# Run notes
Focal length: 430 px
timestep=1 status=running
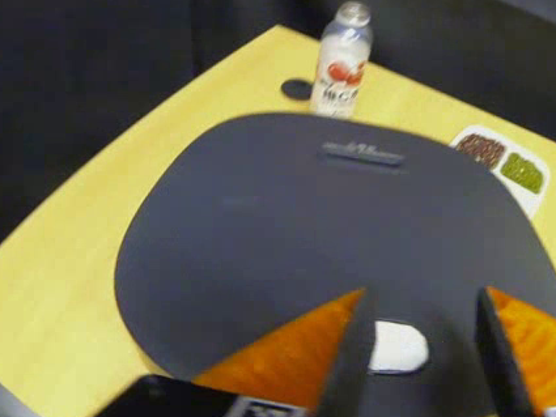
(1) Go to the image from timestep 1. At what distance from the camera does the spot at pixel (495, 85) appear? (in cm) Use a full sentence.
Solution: Measured from the camera, the spot at pixel (495, 85) is 60.2 cm away.
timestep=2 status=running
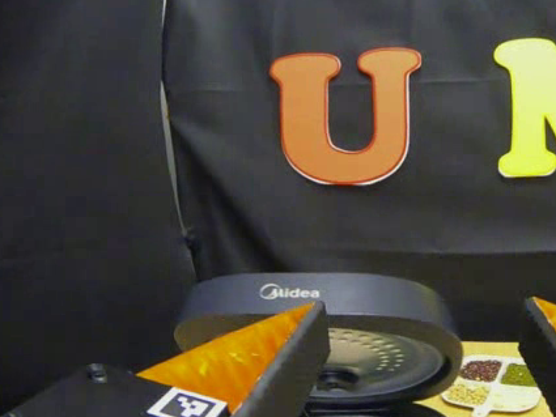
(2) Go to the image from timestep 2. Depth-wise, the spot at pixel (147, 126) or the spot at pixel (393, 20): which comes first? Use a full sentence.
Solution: Out of the spot at pixel (147, 126) and the spot at pixel (393, 20), closest to the camera is the spot at pixel (393, 20).
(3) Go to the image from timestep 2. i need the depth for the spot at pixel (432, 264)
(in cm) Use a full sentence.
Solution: By my estimate, the spot at pixel (432, 264) is 74.5 cm from the camera.
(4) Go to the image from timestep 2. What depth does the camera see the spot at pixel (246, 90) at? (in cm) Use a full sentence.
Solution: Measured from the camera, the spot at pixel (246, 90) is 83.8 cm away.
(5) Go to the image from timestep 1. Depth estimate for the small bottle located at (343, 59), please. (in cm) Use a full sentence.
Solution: The small bottle located at (343, 59) lies at roughly 42.3 cm from the camera.
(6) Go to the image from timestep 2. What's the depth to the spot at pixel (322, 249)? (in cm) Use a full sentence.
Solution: The scene depth at the spot at pixel (322, 249) is 84.6 cm.
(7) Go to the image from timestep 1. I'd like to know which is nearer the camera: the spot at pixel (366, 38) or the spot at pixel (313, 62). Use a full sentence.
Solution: Of the spot at pixel (366, 38) and the spot at pixel (313, 62), the lower depth value goes to the spot at pixel (366, 38).
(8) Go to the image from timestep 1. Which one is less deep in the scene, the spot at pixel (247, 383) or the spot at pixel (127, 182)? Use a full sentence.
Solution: Between the spot at pixel (247, 383) and the spot at pixel (127, 182), the one closer to the camera is the spot at pixel (247, 383).
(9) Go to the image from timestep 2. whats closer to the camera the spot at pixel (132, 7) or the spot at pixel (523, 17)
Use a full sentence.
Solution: Comparing the spot at pixel (132, 7) and the spot at pixel (523, 17), the smaller distance from the camera belongs to the spot at pixel (523, 17).
